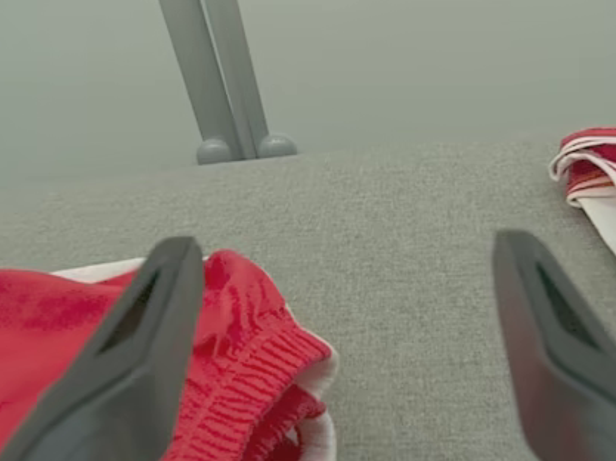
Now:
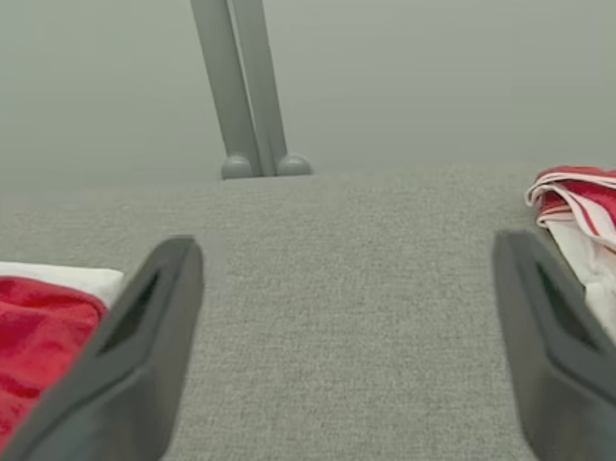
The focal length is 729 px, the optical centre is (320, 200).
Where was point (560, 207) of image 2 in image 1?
[596, 180]
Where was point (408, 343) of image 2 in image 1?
[411, 373]
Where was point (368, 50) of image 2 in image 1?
[351, 11]
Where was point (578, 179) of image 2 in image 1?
[615, 144]
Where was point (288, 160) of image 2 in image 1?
[270, 140]
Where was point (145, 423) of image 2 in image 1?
on the gripper
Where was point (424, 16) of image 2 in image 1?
out of view
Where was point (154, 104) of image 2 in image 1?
[117, 85]
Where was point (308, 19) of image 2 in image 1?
out of view
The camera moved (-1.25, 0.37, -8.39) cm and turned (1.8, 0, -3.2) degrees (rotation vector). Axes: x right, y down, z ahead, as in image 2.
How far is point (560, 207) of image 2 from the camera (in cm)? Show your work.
In image 1: (596, 180)
Lens distortion: small
Without the rotation = (596, 180) rotated by (-1.8, 0, 3.2) degrees = (596, 218)
Parallax in x = 596 - 560 = 36 px
Pixels from centre = 596 - 320 = 276 px
Depth = (focal length * move right - pixels from centre * move ahead) / parallax = (729 * (-1.25) - 276 * (-8.39)) / 36 = (-911.25 - (-2315.64)) / 36 = 1404.39 / 36 = 39.0 cm
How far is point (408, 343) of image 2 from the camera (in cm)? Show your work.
In image 1: (411, 373)
Lens distortion: small
Without the rotation = (411, 373) rotated by (-1.8, 0, 3.2) degrees = (401, 402)
Parallax in y = 402 - 343 = 59 px
Pixels from centre = 402 - 200 = 202 px
Depth = (focal length * move down - pixels from centre * move ahead) / parallax = (729 * 0.37 - 202 * (-8.39)) / 59 = (269.73 - (-1694.78)) / 59 = 1964.51 / 59 = 33.3 cm
